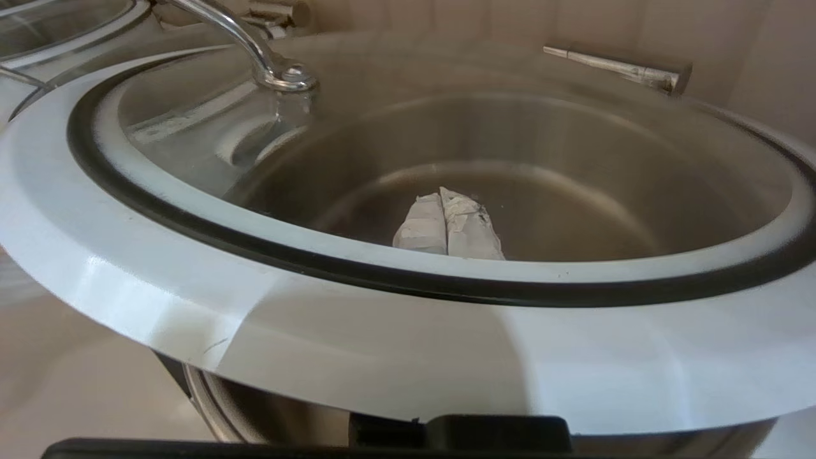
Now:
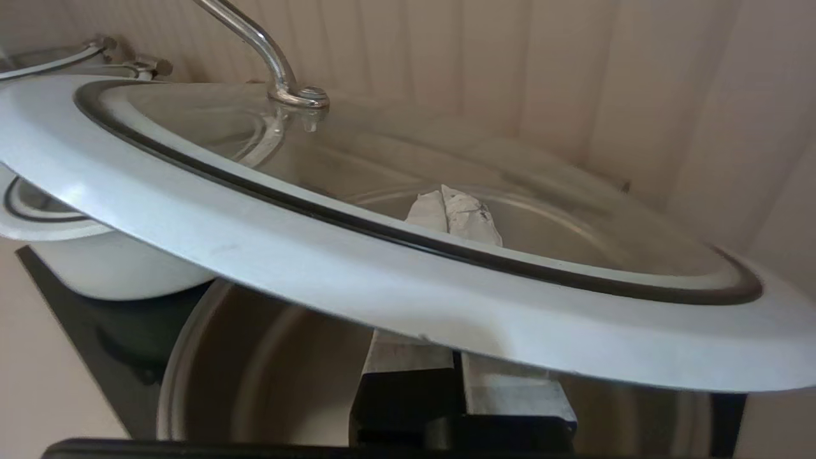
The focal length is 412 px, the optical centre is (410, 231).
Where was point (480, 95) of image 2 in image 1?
out of view
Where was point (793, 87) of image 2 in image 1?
out of view
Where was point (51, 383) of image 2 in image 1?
[79, 312]
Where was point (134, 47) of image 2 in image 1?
out of view
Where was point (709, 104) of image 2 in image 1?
out of view
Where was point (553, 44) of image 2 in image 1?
out of view
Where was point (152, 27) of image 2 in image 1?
out of view
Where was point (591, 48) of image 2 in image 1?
out of view
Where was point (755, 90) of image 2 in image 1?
out of view
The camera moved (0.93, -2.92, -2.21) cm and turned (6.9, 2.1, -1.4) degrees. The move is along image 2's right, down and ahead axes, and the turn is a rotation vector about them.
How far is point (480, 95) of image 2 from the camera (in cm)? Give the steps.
In image 1: out of view, so can't triangulate
Depth by eye ≈ 45.5 cm
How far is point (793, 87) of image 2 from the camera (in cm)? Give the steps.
In image 1: out of view, so can't triangulate
Depth by eye ≈ 29.1 cm
